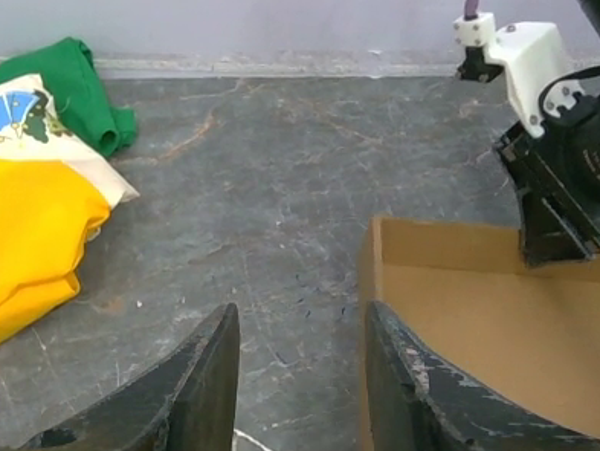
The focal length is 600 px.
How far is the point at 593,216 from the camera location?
363 mm

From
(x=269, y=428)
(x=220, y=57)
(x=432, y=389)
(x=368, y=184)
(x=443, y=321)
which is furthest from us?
(x=220, y=57)

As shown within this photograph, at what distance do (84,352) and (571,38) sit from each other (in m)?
0.583

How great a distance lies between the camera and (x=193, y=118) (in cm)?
57.9

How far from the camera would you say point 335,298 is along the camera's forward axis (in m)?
0.468

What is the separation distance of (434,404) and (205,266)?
0.404 meters

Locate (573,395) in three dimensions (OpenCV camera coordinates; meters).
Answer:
(0.201, 0.125, 0.432)

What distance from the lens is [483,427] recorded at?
75 millimetres

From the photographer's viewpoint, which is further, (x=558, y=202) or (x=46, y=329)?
(x=46, y=329)

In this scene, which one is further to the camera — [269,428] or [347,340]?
[347,340]

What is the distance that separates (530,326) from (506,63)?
21.2 cm

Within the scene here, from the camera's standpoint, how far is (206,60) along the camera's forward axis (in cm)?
61.5

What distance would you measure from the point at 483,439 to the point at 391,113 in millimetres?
559

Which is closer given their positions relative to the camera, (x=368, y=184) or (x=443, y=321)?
(x=443, y=321)

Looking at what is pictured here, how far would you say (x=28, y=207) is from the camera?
0.418 meters

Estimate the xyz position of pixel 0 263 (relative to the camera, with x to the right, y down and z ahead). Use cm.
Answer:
(-20.1, 2.6, 39.8)

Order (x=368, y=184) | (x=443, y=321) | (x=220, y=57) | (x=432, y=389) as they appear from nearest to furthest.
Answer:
(x=432, y=389)
(x=443, y=321)
(x=368, y=184)
(x=220, y=57)

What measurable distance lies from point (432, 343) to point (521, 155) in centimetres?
15.7

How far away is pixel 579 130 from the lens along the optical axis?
355 mm

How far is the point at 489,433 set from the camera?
0.072 m

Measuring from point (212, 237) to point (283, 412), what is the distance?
0.520ft

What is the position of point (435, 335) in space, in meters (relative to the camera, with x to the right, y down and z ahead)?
(0.104, 0.084, 0.453)

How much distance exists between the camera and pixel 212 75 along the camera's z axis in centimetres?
61.9
